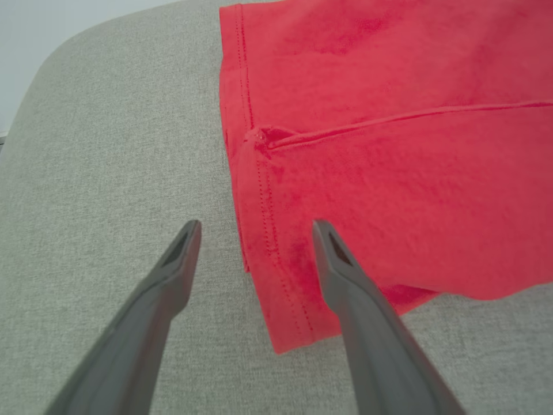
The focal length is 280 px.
**Where along the depth axis is the spot at (334,289), counting from the camera? I need it in metres.**
0.084

**Order the spot at (11,316) and the spot at (424,332) by distance to the camera: which is closest?**
spot at (424,332)

**Estimate the camera's range to the garment located at (404,173). I need it in metres.**
0.145

**Please give distance of the garment located at (404,173) from the spot at (424,332). I need it in metres.**
0.074

**From the camera, how far is the spot at (393,154)? I need it in metres.**
0.148

**Estimate the camera's range to the spot at (8,237). I need it in metres.**
0.179

**Is the spot at (490,257) less than 0.059 m from the camera?**
No.

**Could you estimate how far the spot at (72,97) is from the camera? I need it in metres.**
0.228

